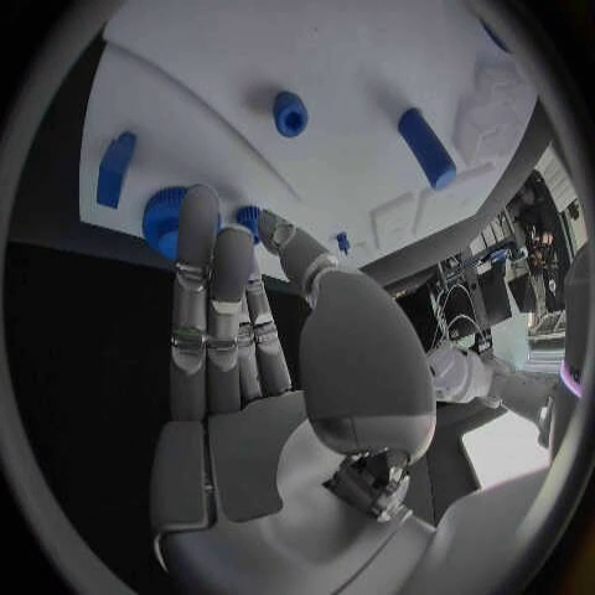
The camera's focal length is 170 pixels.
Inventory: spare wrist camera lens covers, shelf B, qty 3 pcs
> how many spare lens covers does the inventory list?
The inventory lists 3 pcs of spare wrist camera lens covers.
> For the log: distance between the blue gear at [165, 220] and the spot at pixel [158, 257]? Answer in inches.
2.9 in
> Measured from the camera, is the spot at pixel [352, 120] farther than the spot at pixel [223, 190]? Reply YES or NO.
NO
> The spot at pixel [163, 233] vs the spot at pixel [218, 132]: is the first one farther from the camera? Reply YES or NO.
YES
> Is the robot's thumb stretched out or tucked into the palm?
The thumb is stretched out toward the blue parts.
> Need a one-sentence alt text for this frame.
A gray robotic hand reaches toward blue parts on a white surface, seen through a fisheye lens.
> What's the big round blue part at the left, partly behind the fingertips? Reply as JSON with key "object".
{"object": "gear"}
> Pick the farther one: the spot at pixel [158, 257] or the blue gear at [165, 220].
The spot at pixel [158, 257]
